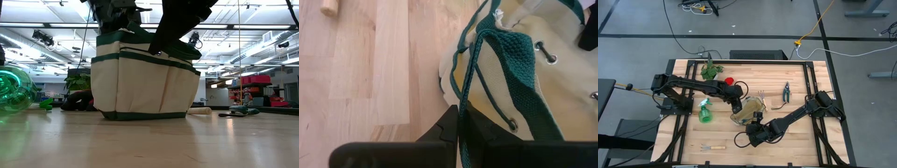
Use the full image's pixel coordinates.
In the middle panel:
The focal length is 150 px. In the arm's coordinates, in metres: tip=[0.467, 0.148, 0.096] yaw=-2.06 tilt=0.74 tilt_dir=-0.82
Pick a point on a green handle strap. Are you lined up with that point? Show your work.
Green handle strap: at (463, 116)
Spot straight below the gripper: (433, 122)
Error right in the image ≈ -0.005 m (measured parallel to the ground, though from here the point appears right of the landing spot)
Error up in the image ≈ -0.006 m (measured parallel to the ground, though from here the point appears above the landing spot)
Image right, in the arm's axes = (cos(yaw), sin(yaw)) = (cos(-2.06), sin(-2.06)) = (-0.470, -0.883)
Image up, in the arm's axes = (-sin(yaw), cos(yaw)) = (0.883, -0.470)
Move = error right * image right + error up * image up = -0.005 * (-0.470, -0.883) + (-0.006) * (0.883, -0.470) = (-0.003, 0.007) m
Goal = tip + move = (0.467, 0.148) + (-0.003, 0.007) = (0.464, 0.155) m
Length of the move = sqrt((-0.003)^2 + 0.007^2) = 0.008 m
Lined up (within 0.02 m)? 0.008 < 0.02, so yes
